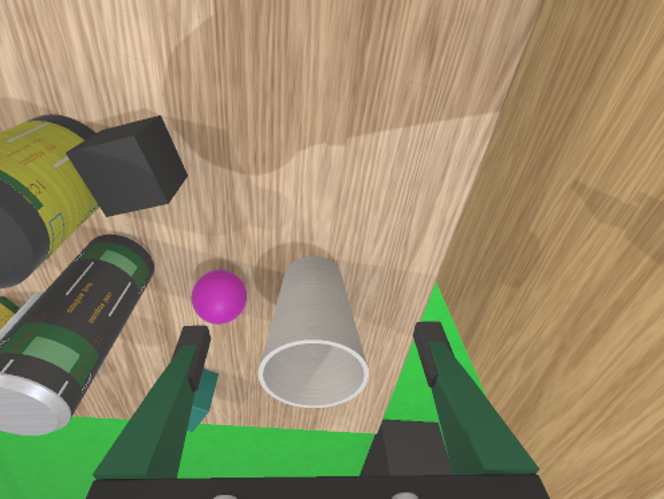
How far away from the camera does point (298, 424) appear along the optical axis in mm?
432

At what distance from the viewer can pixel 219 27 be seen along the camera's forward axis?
196mm

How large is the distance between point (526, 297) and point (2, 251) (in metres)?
0.506

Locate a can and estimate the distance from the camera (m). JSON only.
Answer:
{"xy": [59, 341], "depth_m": 0.184}

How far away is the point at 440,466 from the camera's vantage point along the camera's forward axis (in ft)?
5.591

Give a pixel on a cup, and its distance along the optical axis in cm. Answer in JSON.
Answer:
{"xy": [313, 321], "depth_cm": 21.8}

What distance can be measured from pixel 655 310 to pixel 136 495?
15.14 inches

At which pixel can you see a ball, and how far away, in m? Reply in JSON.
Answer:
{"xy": [219, 297], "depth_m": 0.260}

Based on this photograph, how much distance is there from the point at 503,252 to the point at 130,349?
19.13 inches

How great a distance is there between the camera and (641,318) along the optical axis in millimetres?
320

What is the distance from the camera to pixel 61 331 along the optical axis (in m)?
0.188

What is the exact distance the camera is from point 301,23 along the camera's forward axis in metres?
0.198

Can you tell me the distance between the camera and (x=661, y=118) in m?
0.318

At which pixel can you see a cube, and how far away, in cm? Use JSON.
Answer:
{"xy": [130, 167], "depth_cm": 19.5}

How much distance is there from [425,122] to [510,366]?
0.386 meters

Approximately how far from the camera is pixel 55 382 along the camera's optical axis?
17.2 cm

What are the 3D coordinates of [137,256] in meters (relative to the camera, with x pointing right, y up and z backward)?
(-0.148, -0.006, -0.260)

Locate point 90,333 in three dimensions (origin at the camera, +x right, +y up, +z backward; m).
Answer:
(-0.143, -0.050, -0.201)
